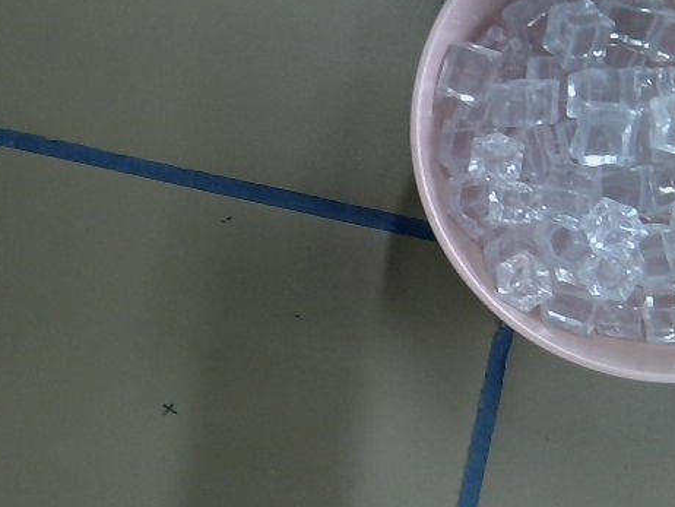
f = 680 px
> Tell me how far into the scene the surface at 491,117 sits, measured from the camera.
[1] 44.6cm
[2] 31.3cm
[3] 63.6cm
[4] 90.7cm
2
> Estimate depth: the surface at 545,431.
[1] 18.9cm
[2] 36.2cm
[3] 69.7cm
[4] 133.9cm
2
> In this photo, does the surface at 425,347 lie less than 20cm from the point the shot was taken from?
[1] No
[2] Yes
1
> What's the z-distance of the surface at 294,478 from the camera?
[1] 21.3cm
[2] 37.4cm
2
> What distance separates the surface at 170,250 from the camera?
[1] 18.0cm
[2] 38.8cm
2
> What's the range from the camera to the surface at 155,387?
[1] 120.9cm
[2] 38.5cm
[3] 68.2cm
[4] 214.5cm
2
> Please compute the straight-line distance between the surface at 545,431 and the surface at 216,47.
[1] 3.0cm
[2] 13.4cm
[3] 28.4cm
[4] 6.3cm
3
